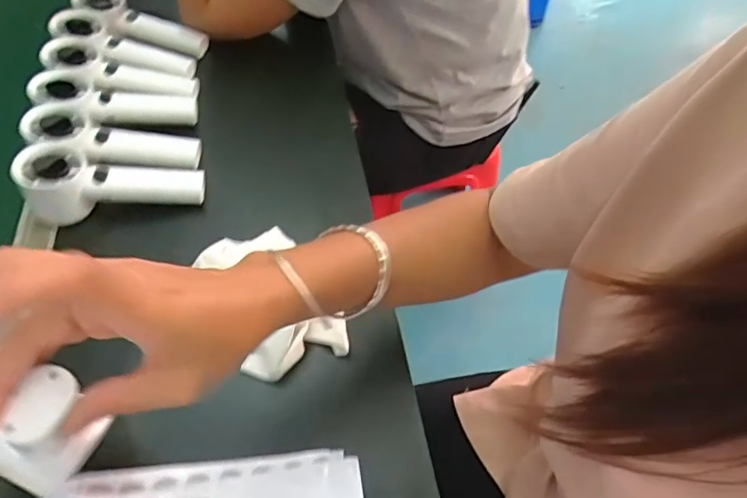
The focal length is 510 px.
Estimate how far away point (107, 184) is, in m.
0.461
